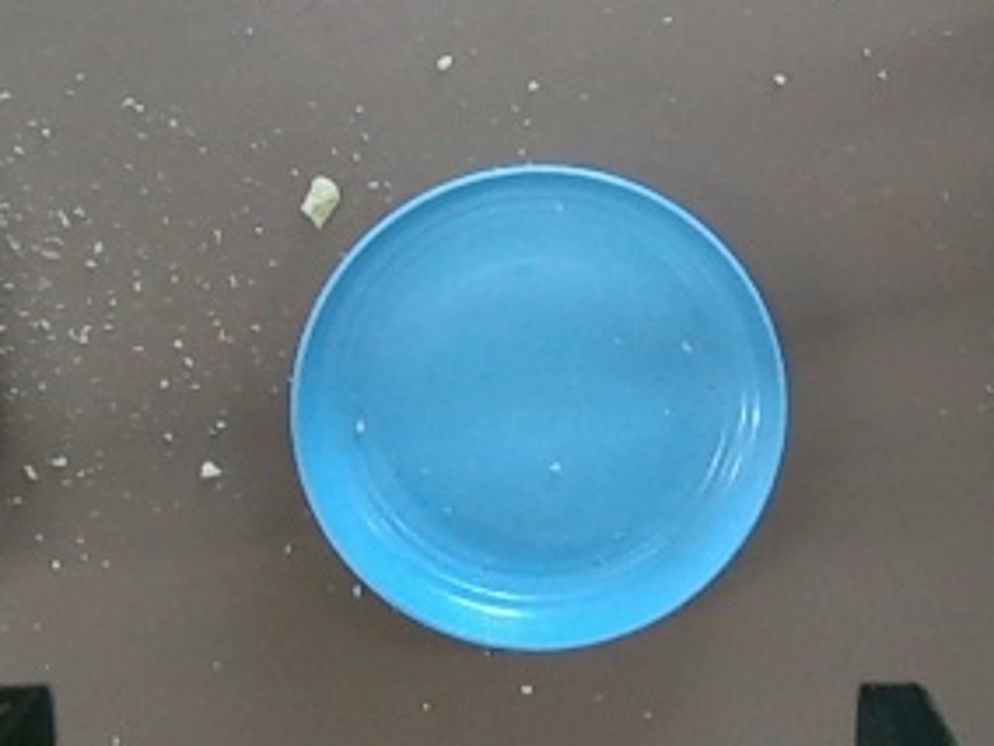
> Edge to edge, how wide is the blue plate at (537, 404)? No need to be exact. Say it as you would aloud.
Eight inches.
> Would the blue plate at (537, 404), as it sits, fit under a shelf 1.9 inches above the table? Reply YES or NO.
YES.
